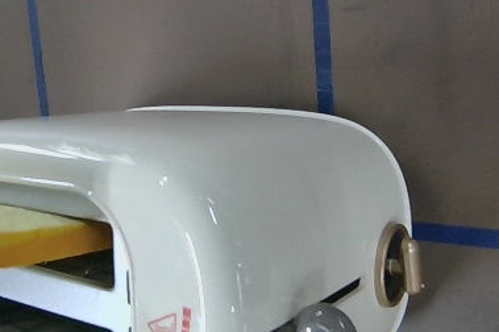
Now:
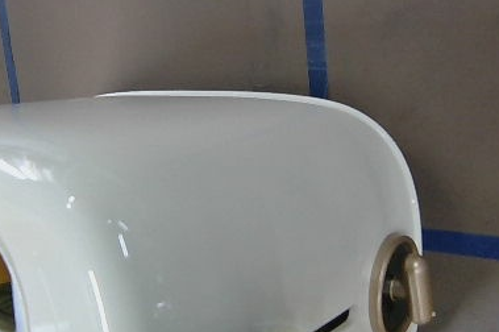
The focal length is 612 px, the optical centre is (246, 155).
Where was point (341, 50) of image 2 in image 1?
[345, 76]
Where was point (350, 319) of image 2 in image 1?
[360, 287]
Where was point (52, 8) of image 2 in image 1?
[84, 32]
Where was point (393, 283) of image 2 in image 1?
[391, 261]
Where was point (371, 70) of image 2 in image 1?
[370, 93]
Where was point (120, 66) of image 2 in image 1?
[148, 84]
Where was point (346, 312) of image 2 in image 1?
[357, 281]
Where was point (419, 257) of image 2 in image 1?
[412, 239]
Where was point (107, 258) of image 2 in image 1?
[203, 224]
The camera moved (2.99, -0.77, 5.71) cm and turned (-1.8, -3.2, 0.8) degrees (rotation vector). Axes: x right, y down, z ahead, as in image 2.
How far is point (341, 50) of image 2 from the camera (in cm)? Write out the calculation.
In image 1: (345, 76)
Lens distortion: small
Corrected for the turn = (345, 76) rotated by (1.8, 3.2, -0.8) degrees = (380, 54)
Disparity in x = 380 - 341 = 39 px
Pixels from centre = 380 - 246 = 134 px
Depth = (focal length × move right - pixels from centre × move ahead) / disparity = (612 × 2.99 - 134 × 5.71) / 39 = (1829.88 - 765.14) / 39 = 1064.74 / 39 = 27.3 cm
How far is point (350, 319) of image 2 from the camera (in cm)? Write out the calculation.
In image 1: (360, 287)
Lens distortion: small
Corrected for the turn = (360, 287) rotated by (1.8, 3.2, -0.8) degrees = (397, 267)
Disparity in y = 267 - 319 = -52 px
Pixels from centre = 267 - 155 = 112 px
Depth = (focal length × move down - pixels from centre × move ahead) / disparity = (612 × (-0.77) - 112 × 5.71) / (-52) = (-471.24 - 639.52) / (-52) = -1110.76 / (-52) = 21.4 cm
